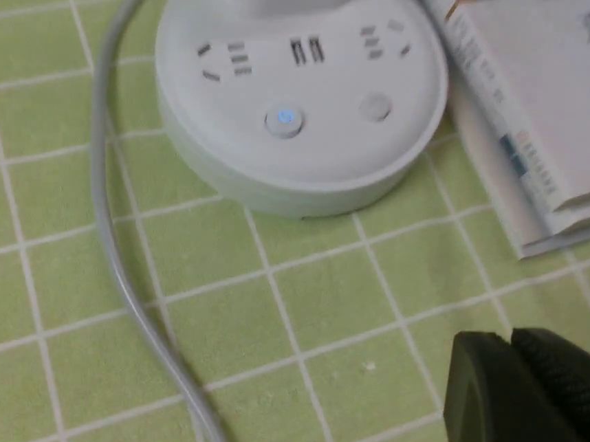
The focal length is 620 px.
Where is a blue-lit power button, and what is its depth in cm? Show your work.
Pixel: (284, 119)
Edge pixels: (265, 121), (303, 121)
Apparent size = 303 − 265 = 38 px
True size ≈ 1.6 cm
Depth = focal length × true size / apparent size = 620 × 1.6 / 38 = 26.1 cm
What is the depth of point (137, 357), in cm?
24.6
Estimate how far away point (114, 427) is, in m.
0.23
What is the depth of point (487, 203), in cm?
29.8
